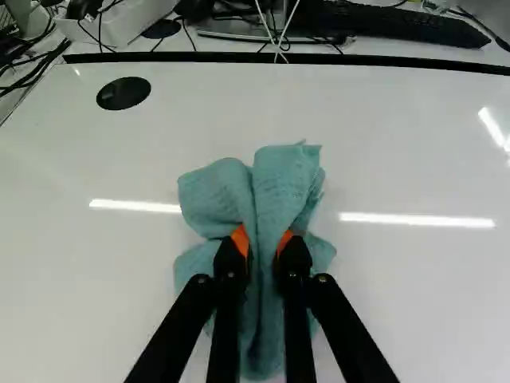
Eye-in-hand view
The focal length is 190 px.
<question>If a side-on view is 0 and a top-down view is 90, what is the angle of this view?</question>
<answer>60 degrees</answer>
